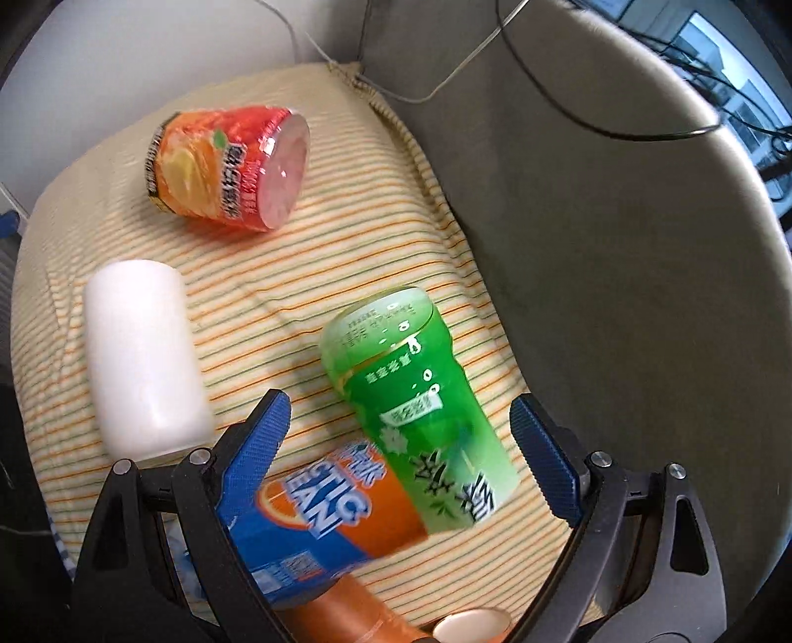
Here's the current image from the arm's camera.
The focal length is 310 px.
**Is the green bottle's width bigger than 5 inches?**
No.

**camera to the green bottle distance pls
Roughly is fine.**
5 inches.

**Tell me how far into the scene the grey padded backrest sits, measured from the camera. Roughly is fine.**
5 inches.

